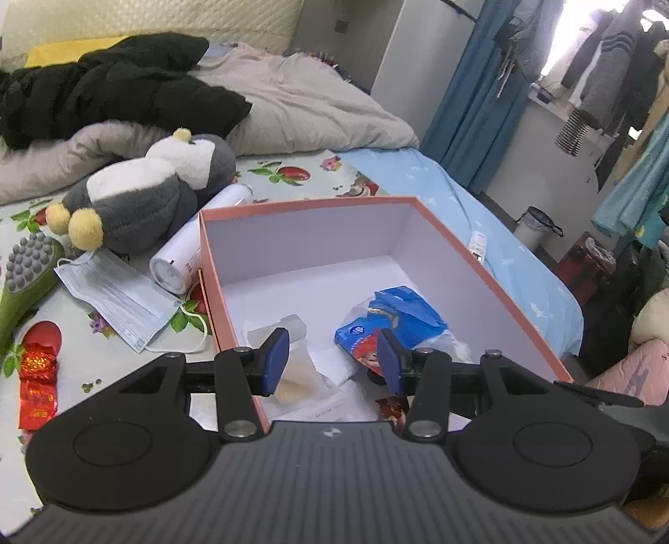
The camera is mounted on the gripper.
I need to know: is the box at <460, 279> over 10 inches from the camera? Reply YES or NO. YES
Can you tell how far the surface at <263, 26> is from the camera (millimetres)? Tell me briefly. The camera is separated from the surface at <263, 26> by 1430 millimetres.
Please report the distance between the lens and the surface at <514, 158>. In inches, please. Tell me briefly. The camera is separated from the surface at <514, 158> by 76.6 inches.
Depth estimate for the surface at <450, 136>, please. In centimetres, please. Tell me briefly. The surface at <450, 136> is at a depth of 218.8 centimetres.
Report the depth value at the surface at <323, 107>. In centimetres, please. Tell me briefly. In this image, the depth of the surface at <323, 107> is roughly 79.5 centimetres.
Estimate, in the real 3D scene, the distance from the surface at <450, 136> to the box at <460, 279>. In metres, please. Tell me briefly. The box at <460, 279> lies at a distance from the surface at <450, 136> of about 2.188 metres.
